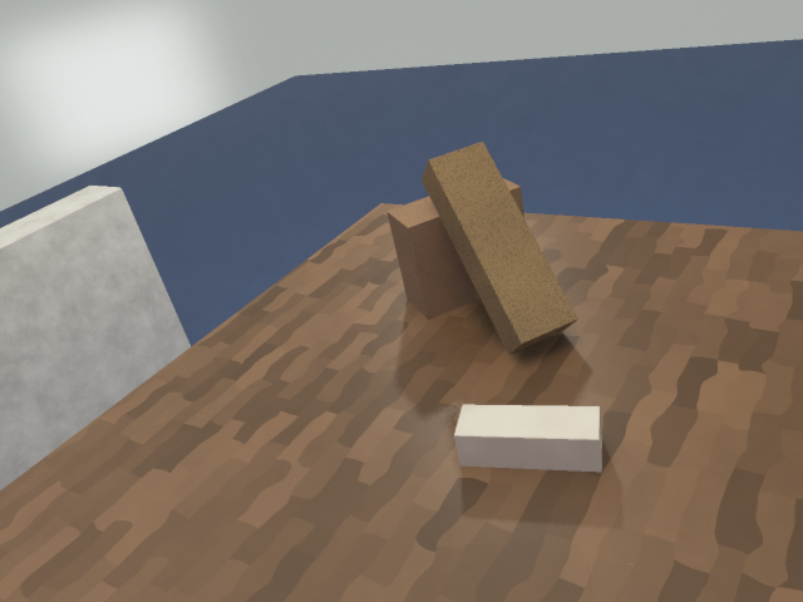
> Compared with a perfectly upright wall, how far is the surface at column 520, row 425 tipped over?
90 degrees
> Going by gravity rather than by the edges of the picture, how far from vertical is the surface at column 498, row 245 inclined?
45 degrees
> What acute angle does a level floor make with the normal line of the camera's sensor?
30 degrees
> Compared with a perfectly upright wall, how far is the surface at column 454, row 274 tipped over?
0 degrees
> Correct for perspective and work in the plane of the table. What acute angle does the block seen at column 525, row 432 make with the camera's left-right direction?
15 degrees
